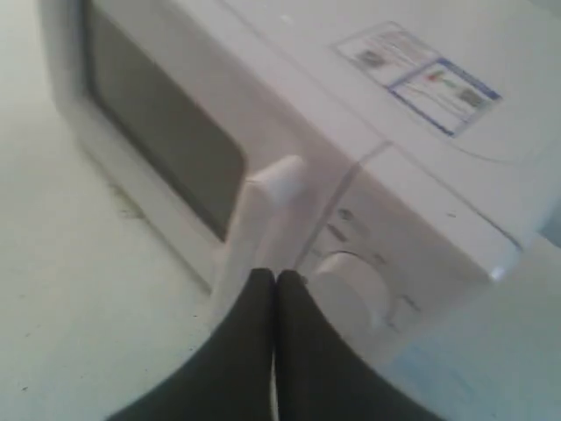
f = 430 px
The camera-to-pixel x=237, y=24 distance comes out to 246 millimeters.
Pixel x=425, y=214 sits 183 millimeters from the camera.
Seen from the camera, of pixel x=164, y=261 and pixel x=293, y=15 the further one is pixel x=164, y=261.
